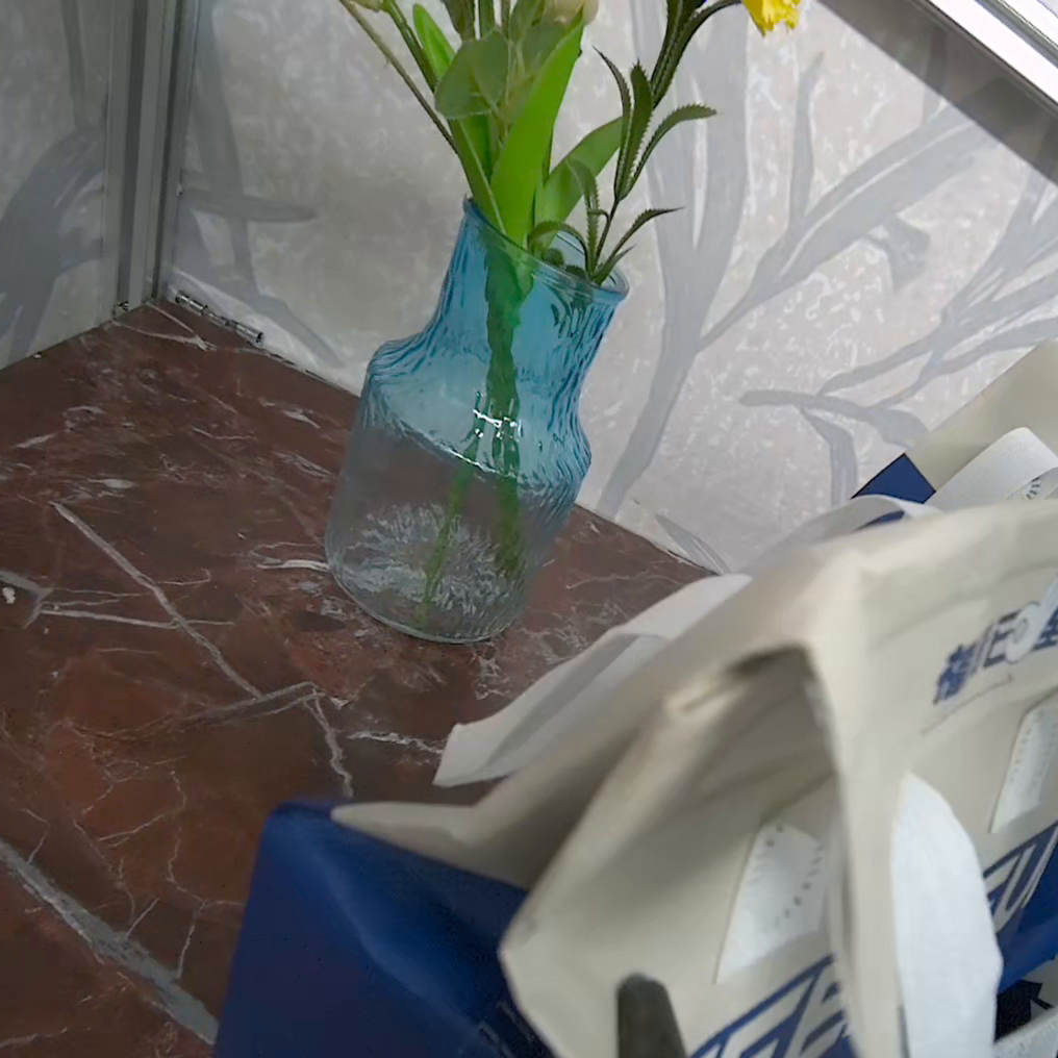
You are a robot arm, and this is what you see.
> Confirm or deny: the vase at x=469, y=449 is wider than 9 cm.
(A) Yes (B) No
A
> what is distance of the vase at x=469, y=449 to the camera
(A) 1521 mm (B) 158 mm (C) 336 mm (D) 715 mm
C
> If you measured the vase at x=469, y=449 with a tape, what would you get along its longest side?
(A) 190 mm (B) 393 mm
A
